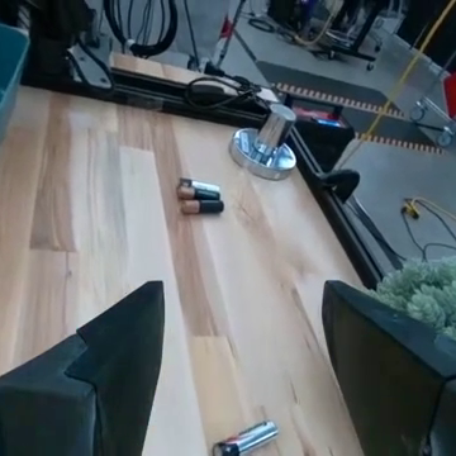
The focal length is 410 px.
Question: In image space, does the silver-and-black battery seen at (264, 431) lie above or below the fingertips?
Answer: Below

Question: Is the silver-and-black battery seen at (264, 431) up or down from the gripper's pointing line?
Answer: Down

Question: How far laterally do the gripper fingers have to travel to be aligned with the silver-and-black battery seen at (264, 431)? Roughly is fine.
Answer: 3 centimetres to the right

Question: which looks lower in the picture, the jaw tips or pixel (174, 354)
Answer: Pixel (174, 354)

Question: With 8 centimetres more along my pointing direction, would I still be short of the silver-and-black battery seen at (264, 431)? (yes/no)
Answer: Yes

